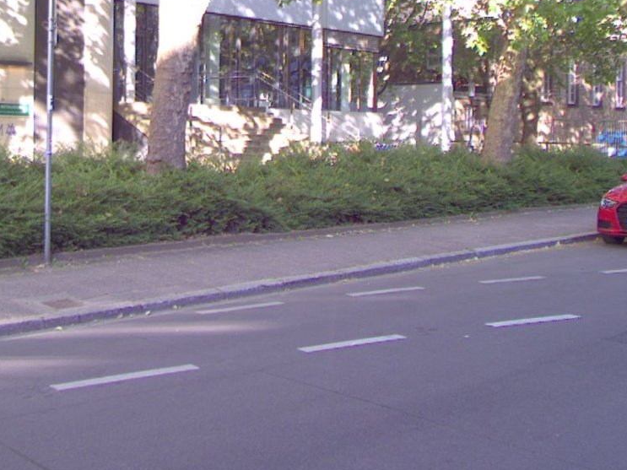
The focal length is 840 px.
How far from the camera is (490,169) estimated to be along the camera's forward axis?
56.2 ft

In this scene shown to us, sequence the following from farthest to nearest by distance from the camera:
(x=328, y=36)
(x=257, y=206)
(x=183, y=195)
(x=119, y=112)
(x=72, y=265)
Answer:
(x=328, y=36), (x=119, y=112), (x=257, y=206), (x=183, y=195), (x=72, y=265)

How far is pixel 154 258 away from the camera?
9.65 meters

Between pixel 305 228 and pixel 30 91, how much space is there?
27.3ft

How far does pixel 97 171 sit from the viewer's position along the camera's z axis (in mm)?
10604

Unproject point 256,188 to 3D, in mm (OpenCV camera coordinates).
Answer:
(-842, -640, 12235)

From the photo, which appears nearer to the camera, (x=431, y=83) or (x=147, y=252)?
(x=147, y=252)

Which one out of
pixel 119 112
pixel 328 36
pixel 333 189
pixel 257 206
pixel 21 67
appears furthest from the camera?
pixel 328 36

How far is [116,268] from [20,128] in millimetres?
9867

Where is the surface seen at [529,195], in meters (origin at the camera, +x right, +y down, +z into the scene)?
(4.16, -0.80, 17.60)

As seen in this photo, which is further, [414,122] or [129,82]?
[414,122]

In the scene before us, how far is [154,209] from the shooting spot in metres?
10.5

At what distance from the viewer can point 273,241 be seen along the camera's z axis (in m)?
11.5

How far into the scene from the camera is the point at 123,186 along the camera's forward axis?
411 inches

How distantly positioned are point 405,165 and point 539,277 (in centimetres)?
586

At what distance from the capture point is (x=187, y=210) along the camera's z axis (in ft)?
35.4

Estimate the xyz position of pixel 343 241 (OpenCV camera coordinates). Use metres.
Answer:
(0.38, 0.08, 11.92)

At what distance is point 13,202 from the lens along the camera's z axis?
916 centimetres

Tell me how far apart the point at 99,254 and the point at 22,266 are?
3.68 feet

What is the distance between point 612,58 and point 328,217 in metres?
40.9

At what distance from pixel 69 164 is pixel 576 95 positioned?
4909 cm

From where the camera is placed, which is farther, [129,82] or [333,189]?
[129,82]

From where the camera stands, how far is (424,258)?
36.9 feet
